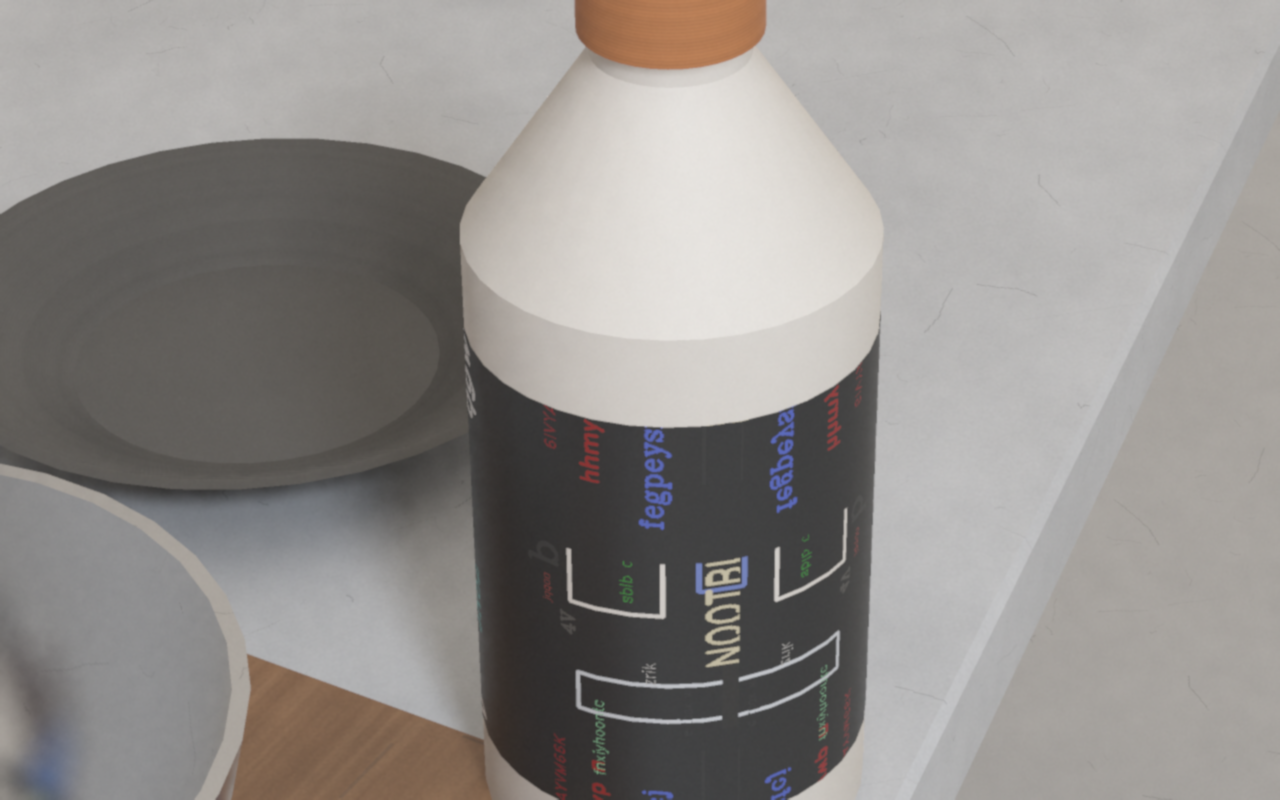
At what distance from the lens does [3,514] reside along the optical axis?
1.829ft

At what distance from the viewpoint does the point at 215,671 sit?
521 millimetres

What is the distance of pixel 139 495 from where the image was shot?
647mm

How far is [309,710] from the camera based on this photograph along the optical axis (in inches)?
23.16

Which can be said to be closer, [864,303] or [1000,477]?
[864,303]

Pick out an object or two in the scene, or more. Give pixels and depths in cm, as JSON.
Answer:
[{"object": "plate", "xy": [236, 314], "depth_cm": 69.7}]

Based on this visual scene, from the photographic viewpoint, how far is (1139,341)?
702mm

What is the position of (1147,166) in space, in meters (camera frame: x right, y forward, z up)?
(0.122, 0.757, 0.056)

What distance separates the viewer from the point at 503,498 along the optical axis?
518mm

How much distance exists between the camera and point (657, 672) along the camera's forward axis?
0.520 meters

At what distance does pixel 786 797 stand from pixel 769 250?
0.107 m

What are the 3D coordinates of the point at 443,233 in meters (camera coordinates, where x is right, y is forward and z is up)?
(-0.044, 0.709, 0.038)

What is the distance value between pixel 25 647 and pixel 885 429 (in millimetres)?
196

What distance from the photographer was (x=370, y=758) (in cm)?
57.7

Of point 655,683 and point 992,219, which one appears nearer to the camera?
point 655,683

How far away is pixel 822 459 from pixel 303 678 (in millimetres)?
135

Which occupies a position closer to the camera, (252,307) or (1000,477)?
(1000,477)

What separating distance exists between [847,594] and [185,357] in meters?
0.206
